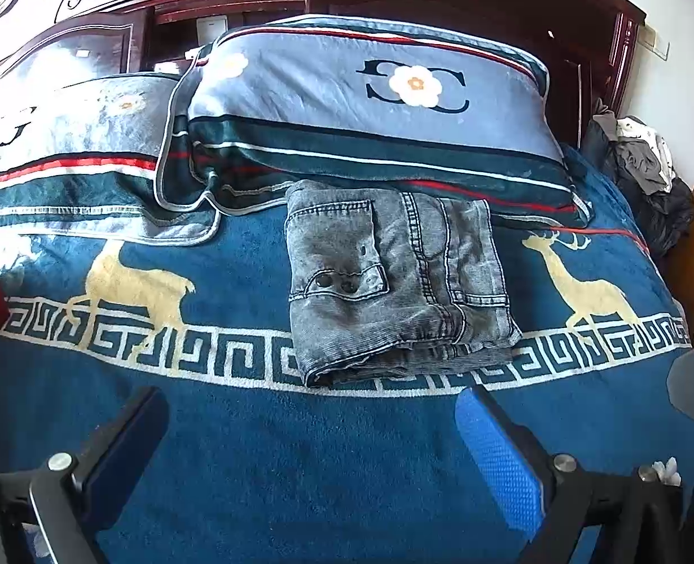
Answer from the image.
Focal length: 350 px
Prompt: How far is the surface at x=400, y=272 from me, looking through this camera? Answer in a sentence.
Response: The range from the camera to the surface at x=400, y=272 is 32 centimeters.

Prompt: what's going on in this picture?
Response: a folded piece of grey denim clothing sits on a blue bed with deer patterns and pillows behind it, with two black gripper jaws in the foreground.

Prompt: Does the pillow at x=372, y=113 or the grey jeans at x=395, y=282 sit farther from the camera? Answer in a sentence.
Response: Comparing the grey jeans at x=395, y=282 and the pillow at x=372, y=113, the more distant object is the pillow.

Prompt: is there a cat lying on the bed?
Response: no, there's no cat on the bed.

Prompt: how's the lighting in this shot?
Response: bright, washed out at the upper left

